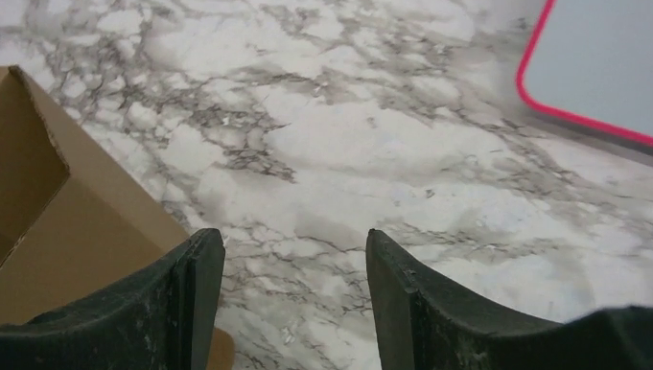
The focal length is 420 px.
<question>Could you work out the distance between the spot at 573,73 and the spot at 268,116 (centimetres)? Leave out the unit.</question>
<answer>24</answer>
<question>How far does the spot at 222,113 sit from the spot at 390,156 (centimetres)? Leave out the unit.</question>
<answer>15</answer>
<question>does the spot at 573,73 sit closer to the lens than the spot at 222,113 does</question>
<answer>yes</answer>
<question>please estimate depth for the spot at 390,156
(Unit: centimetres) Leave out the unit.</question>
<answer>33</answer>
<question>what depth is the spot at 297,93 at
(Unit: centimetres) Leave out the unit.</question>
<answer>37</answer>
